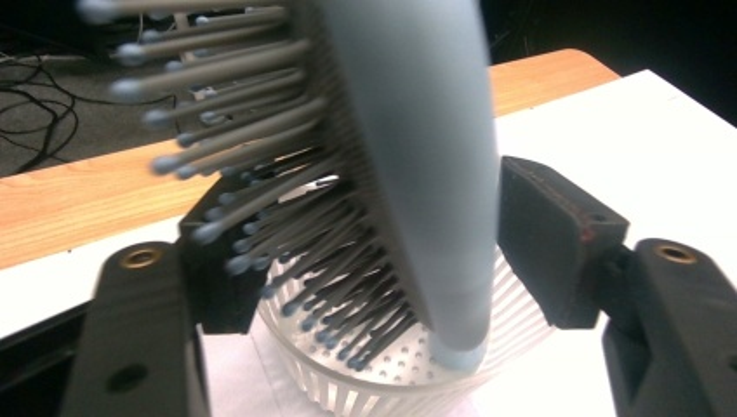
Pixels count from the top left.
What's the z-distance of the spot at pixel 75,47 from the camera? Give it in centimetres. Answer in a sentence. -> As far as I can tell, the spot at pixel 75,47 is 129.5 centimeters from the camera.
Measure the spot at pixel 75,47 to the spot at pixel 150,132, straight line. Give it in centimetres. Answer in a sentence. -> Measured in 3D, the distance from the spot at pixel 75,47 to the spot at pixel 150,132 is 45.0 centimeters.
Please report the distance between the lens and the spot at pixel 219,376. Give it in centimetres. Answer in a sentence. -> The spot at pixel 219,376 is at a depth of 19.7 centimeters.
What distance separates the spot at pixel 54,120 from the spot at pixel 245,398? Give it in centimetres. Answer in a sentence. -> From the spot at pixel 54,120 to the spot at pixel 245,398 it is 142.1 centimeters.
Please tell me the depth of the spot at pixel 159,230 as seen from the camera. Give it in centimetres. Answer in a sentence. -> The spot at pixel 159,230 is at a depth of 24.5 centimeters.
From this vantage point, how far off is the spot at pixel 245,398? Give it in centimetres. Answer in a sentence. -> Looking through the camera, the spot at pixel 245,398 is about 19.2 centimeters away.
